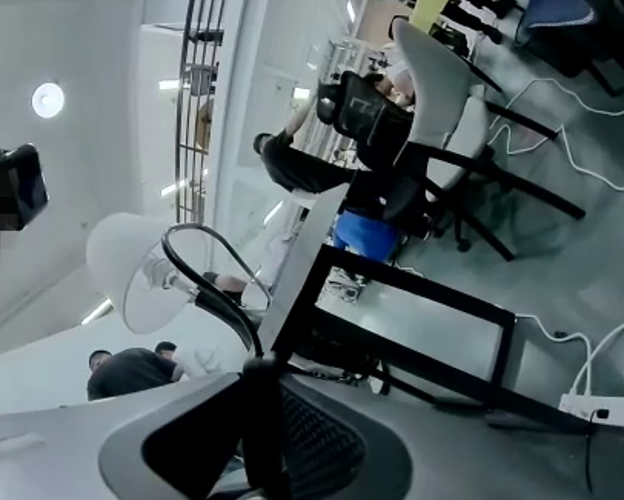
> How far away from the viewer does the spot at (116, 357) sit (m)?
0.98 m
> Estimate depth: the spot at (303, 190). (Unit: m)
1.71 m
> Of the spot at (194, 360) and the spot at (275, 271), which one is farther from the camera?
the spot at (194, 360)
> Camera distance of the spot at (231, 360) (m)?
1.29 m
> distance camera the spot at (388, 217)
(Unit: m)
1.45 m
> How far is the spot at (292, 126) from where the picture was taken (m)?
1.50 m
> Give an estimate of the distance between the spot at (292, 126) and the spot at (303, 190). (Unit: m)
0.46 m
